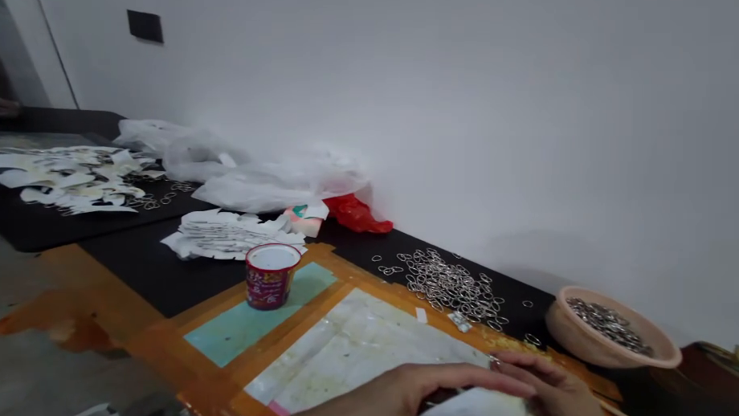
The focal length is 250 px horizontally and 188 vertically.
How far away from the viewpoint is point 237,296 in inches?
15.91

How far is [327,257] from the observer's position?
1.806ft

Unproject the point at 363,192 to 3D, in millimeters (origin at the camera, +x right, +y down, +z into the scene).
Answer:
(-17, -63, 770)

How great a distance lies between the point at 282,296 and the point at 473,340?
13.38 inches

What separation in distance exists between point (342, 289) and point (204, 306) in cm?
21.9

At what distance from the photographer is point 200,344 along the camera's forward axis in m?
0.32

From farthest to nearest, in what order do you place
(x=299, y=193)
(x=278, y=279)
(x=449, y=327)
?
(x=299, y=193)
(x=449, y=327)
(x=278, y=279)

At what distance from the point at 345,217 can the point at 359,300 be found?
28.2 centimetres

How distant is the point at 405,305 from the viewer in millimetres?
466

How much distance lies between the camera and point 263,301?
37.2 cm

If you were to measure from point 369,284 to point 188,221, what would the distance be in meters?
0.41

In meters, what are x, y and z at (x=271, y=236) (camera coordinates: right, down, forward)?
(-0.211, 0.082, 0.541)

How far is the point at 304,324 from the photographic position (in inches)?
15.02

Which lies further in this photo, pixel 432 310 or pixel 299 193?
pixel 299 193

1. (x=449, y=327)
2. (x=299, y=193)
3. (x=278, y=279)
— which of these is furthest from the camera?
(x=299, y=193)

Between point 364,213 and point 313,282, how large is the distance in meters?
0.28

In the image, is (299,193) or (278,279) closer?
(278,279)

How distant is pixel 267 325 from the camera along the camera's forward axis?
365 mm

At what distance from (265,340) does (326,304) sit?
0.368ft

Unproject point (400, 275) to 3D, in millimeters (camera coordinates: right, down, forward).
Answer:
(69, 200, 550)

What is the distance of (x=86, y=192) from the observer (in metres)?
0.56

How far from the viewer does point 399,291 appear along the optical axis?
0.50 meters
